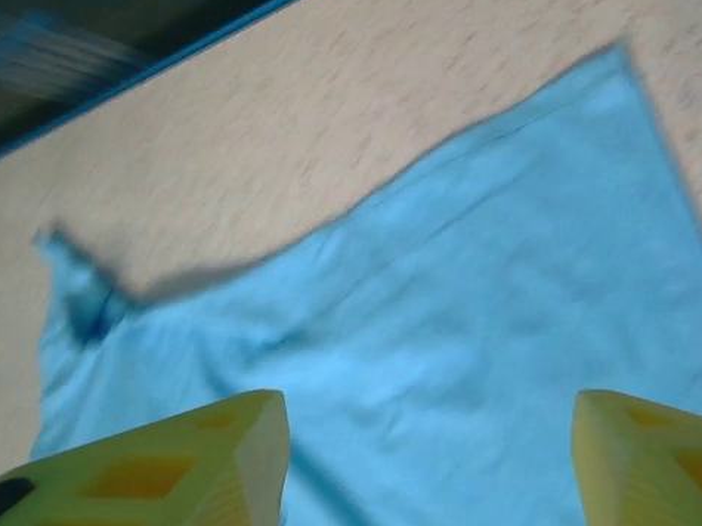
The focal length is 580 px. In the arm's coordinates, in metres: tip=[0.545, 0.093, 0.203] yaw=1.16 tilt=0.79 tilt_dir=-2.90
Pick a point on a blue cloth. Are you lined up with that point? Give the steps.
Blue cloth: at (531, 266)
Going straight down, the gripper lands at: (653, 330)
Offset right in the image: about -0.055 m
Offset up in the image: about 0.029 m
Image right, in the arm's axes = (cos(yaw), sin(yaw)) = (cos(1.16), sin(1.16)) = (0.399, 0.917)
Image up, in the arm's axes = (-sin(yaw), cos(yaw)) = (-0.917, 0.399)
Move = offset right * image right + offset up * image up = -0.055 * (0.399, 0.917) + 0.029 * (-0.917, 0.399) = (-0.049, -0.039) m
Goal = tip + move = (0.545, 0.093) + (-0.049, -0.039) = (0.496, 0.054) m
Distance to move = sqrt((-0.049)^2 + (-0.039)^2) = 0.063 m
Lined up (within 0.02 m)? 0.063 >= 0.02, so no
